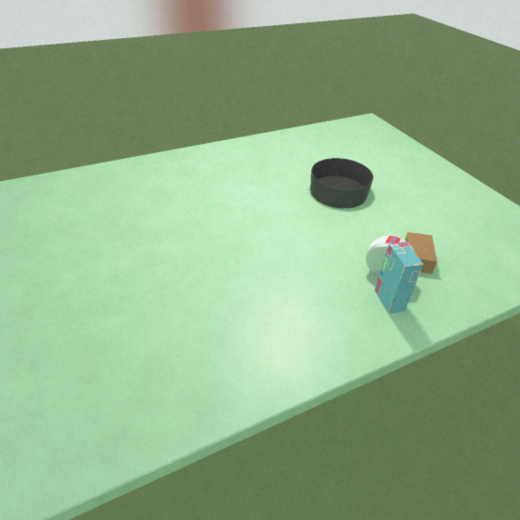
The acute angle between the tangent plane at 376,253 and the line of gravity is 0 degrees.
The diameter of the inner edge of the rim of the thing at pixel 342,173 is 14.0cm.
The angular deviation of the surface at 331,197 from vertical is 5 degrees.
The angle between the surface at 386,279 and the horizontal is 90 degrees.
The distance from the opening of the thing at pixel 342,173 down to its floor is 4.7cm.
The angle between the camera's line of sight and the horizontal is 42 degrees.
